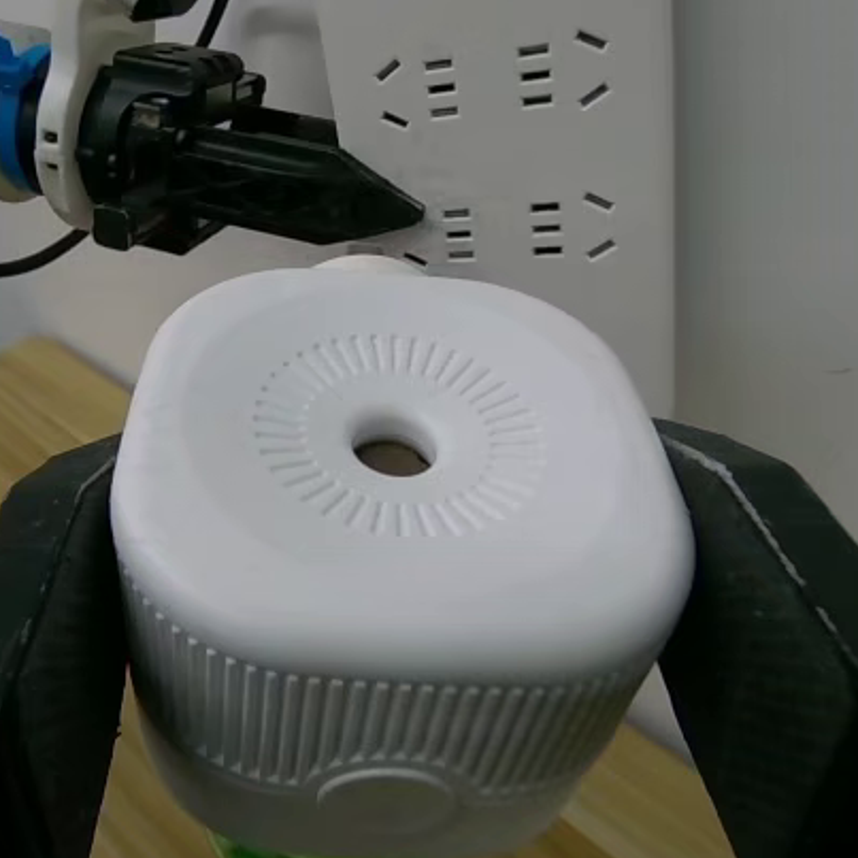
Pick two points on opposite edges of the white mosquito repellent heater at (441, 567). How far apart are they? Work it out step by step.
True size ≈ 4.9 cm
Edge pixels: (120, 558), (690, 574)
Size in the image = √((690 − 120)² + (574 − 558)²) = 570 px
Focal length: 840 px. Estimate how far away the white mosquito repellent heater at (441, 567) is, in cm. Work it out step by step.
Distance from the camera = focal length × true size ÷ size in the image = 840 × 4.9 ÷ 570 = 7.2 cm
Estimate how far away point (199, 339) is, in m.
0.092
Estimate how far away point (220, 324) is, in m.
0.095
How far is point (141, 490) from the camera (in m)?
0.074
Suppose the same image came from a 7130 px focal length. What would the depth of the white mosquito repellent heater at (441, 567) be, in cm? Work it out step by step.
Distance from the camera = focal length × true size ÷ size in the image = 7130 × 4.9 ÷ 570 = 61.3 cm
